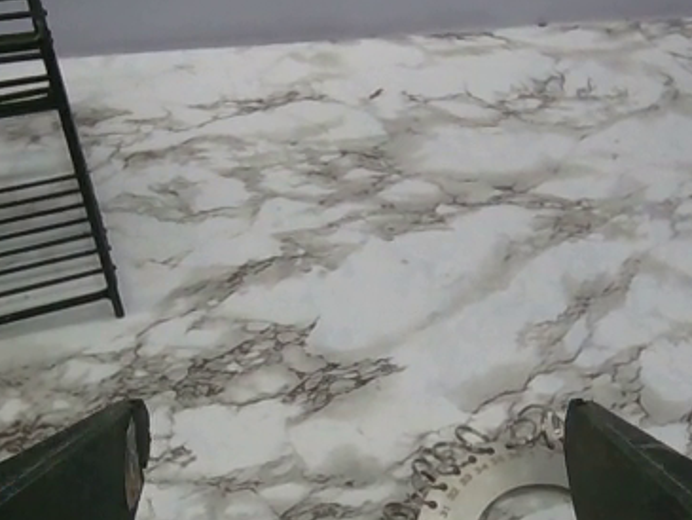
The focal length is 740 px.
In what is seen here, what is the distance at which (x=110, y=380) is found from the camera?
0.39m

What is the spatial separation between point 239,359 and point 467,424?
12.8 centimetres

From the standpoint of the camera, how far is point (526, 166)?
1.794ft

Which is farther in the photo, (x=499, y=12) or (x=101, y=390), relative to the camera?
(x=499, y=12)

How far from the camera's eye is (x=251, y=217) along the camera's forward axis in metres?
0.48

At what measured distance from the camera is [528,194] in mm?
525

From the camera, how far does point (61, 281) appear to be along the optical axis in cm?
42.5

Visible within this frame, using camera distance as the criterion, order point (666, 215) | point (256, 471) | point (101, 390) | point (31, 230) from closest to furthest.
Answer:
point (256, 471), point (101, 390), point (31, 230), point (666, 215)

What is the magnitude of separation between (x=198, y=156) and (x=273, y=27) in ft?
0.54

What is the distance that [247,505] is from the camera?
0.35 metres

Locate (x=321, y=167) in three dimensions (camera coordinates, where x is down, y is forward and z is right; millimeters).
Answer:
(-62, 522, -16)

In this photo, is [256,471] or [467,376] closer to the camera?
[256,471]

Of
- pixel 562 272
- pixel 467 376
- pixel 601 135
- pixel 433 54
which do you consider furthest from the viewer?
pixel 433 54

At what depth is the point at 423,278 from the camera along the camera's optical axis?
0.46m

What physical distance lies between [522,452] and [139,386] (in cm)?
20.1

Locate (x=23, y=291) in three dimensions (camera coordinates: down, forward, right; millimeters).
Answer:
(18, 415, -176)

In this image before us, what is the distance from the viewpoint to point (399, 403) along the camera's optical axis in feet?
1.29

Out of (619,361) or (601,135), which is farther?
(601,135)

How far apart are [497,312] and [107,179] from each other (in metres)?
0.26

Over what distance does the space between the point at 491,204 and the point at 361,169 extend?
0.09 meters

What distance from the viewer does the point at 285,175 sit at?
0.51m

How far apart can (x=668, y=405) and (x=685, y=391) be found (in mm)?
16

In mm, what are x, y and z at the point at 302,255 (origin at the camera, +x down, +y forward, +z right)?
(-2, 463, -26)
